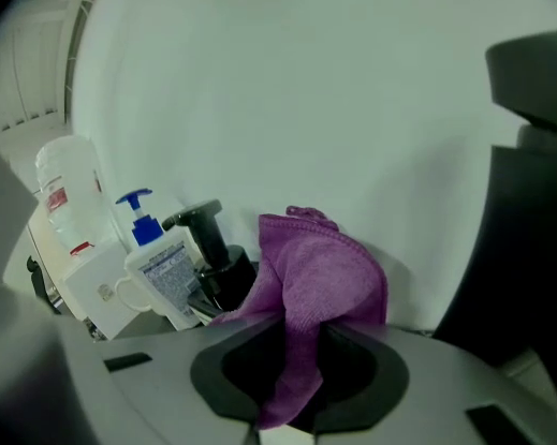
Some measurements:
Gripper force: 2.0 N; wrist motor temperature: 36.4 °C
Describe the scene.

A gripper holds a bunched purple cloth in front of a plain pale wall. To the left are a black pump bottle, a white bottle with a blue pump, a white box-like object and a clear bottle. A large dark object stands at the right edge.

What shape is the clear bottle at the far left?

Roughly cylindrical

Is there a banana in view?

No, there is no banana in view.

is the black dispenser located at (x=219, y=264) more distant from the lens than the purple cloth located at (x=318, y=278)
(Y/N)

Y

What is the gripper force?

2.0 N

